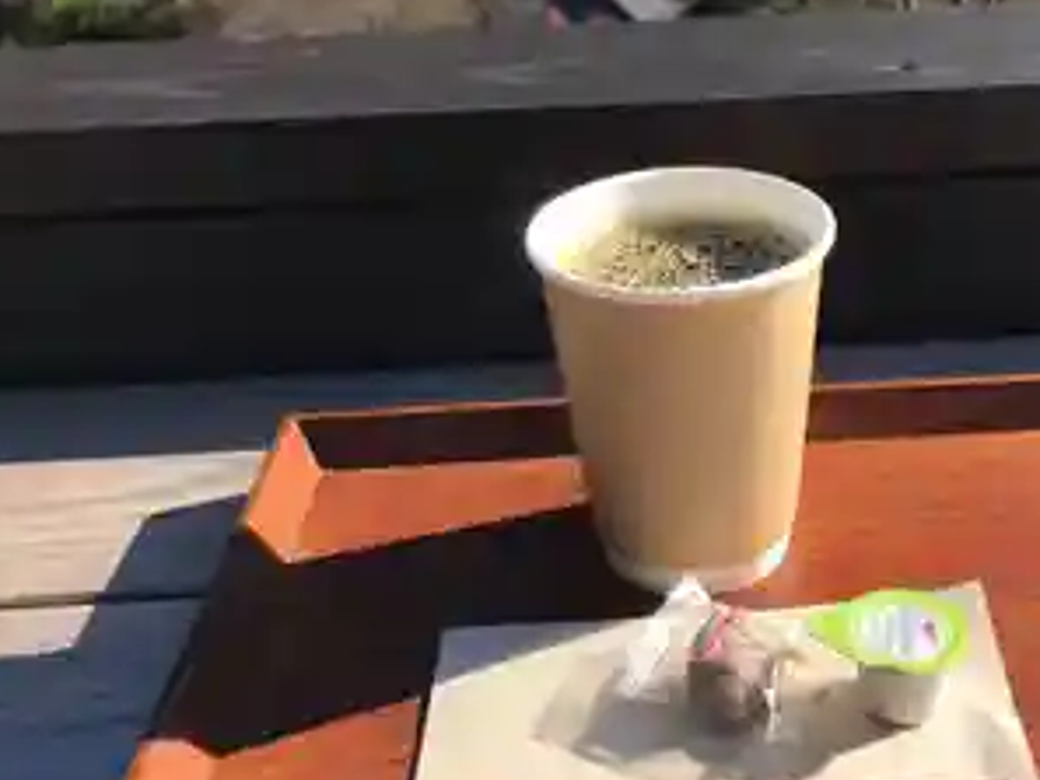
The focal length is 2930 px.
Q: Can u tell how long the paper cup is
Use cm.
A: 11.3 centimeters
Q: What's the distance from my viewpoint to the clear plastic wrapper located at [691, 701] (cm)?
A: 74.3 centimeters
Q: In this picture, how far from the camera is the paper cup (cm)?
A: 76.8 centimeters
